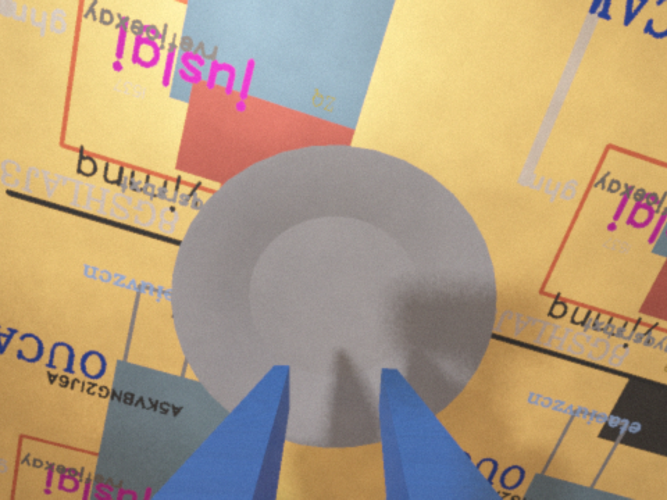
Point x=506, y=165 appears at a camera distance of 20.7 centimeters.
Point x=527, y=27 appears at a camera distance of 19.1 centimeters.
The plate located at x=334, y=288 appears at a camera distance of 22.1 centimeters.
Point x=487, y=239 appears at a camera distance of 21.7 centimeters.
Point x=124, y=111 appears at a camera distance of 20.5 centimeters.
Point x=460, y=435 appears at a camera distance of 24.7 centimeters.
